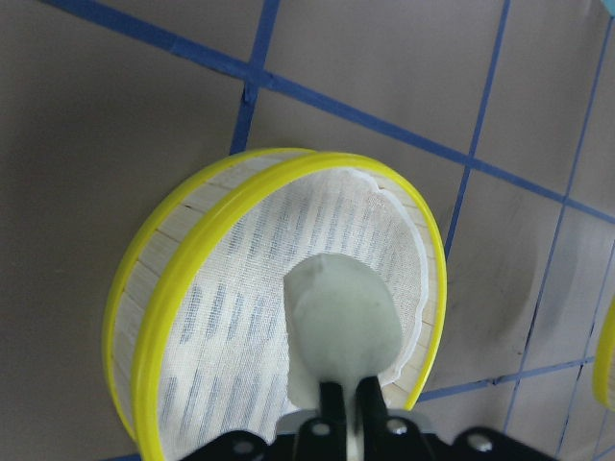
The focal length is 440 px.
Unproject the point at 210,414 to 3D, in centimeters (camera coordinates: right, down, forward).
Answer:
(-5.8, 10.6, 25.5)

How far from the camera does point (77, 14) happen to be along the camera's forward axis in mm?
201

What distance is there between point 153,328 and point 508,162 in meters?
0.401

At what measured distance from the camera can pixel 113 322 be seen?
0.738 feet

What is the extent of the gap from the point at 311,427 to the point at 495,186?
0.401 m

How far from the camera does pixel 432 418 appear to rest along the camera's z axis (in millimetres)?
469

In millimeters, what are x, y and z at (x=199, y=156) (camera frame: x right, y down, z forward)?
(-63, -41, 250)

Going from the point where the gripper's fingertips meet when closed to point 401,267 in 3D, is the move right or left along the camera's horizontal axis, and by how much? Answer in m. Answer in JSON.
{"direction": "right", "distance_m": 0.053}

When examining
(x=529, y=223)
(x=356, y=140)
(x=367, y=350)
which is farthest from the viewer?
(x=529, y=223)

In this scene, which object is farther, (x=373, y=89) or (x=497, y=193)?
(x=497, y=193)

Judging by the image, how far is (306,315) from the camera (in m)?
0.167

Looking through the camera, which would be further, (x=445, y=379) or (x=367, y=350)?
(x=445, y=379)

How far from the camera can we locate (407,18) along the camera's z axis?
0.331 meters

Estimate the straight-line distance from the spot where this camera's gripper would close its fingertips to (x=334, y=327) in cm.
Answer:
2.3

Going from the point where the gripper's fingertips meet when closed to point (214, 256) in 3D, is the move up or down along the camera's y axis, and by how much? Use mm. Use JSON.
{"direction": "up", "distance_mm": 44}

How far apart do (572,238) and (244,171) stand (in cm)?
54.2

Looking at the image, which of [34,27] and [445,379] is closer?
[34,27]

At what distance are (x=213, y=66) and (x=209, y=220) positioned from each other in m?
0.099

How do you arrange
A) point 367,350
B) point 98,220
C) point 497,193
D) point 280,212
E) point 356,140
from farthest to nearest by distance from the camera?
point 497,193, point 356,140, point 280,212, point 98,220, point 367,350

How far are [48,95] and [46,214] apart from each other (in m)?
0.055

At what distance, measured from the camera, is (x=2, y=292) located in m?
0.204

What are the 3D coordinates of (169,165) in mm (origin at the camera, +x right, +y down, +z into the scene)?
(-77, -35, 241)

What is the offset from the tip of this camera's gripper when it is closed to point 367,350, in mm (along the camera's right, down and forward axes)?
(8, -15, 1)

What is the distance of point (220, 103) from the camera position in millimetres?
252

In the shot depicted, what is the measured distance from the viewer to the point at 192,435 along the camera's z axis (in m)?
0.250

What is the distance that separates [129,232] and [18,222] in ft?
0.163

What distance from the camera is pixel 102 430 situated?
246mm
